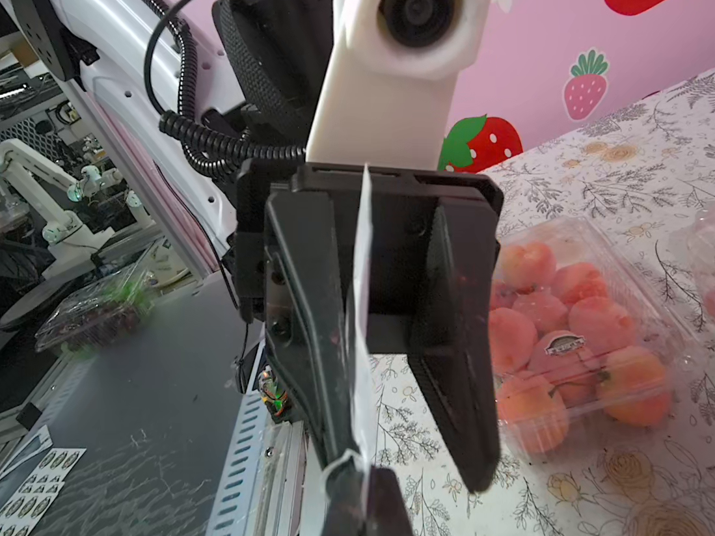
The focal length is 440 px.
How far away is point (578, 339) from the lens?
288mm

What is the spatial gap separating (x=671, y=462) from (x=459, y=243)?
0.768 ft

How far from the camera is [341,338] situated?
0.115 metres

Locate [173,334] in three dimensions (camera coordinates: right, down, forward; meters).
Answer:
(-0.281, 0.092, 0.678)

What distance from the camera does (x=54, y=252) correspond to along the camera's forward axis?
1258mm

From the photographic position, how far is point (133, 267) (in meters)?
0.866

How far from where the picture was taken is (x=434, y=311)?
14.0 cm

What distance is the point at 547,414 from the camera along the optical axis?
10.53 inches

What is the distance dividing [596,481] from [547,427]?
44mm

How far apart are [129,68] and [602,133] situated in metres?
0.583

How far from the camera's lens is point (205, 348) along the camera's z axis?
1.989 feet

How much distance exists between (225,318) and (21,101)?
1.833 feet

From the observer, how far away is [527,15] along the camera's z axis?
2.061 ft

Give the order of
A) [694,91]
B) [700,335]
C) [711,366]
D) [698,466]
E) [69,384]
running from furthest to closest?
[69,384] > [694,91] > [700,335] > [711,366] > [698,466]

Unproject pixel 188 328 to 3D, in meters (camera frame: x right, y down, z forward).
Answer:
(-0.254, 0.084, 0.667)

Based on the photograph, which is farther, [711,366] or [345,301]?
[711,366]

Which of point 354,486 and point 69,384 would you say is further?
point 69,384

